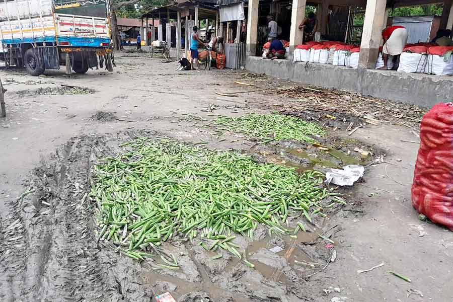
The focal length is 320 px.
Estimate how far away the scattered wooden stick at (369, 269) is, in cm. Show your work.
Endpoints: (357, 272), (384, 263)
True size ≈ 23.6 cm
Apparent size = √((384 − 357)² + (272 − 263)²) = 28 px
Depth = focal length × true size / apparent size = 320 × 23.6 / 28 = 269.7 cm
